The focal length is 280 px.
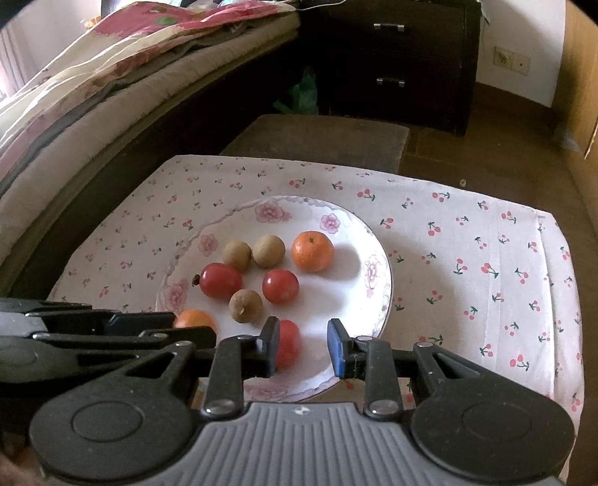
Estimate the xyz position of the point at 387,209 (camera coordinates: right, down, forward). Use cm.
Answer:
(8.8, -5.1, 27.3)

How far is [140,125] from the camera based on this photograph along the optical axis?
0.38 meters

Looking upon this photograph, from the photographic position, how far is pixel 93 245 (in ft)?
1.02

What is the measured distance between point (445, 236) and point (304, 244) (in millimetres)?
137

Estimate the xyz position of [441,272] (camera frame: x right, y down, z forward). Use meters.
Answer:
(0.122, 0.012, 0.221)

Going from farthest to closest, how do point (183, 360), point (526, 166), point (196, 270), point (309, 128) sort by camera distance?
point (526, 166)
point (309, 128)
point (196, 270)
point (183, 360)

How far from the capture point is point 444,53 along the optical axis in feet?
1.91

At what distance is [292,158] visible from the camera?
1.224 feet

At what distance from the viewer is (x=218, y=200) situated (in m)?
0.33

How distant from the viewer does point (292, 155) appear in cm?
37.8

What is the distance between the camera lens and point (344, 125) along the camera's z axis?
0.41m

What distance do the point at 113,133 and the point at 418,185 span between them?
438mm

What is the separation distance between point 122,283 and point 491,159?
39.69 inches

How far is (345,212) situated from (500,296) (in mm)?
158

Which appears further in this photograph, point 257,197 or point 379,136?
point 379,136

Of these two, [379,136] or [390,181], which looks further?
[379,136]

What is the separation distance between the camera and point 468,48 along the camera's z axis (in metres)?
0.53
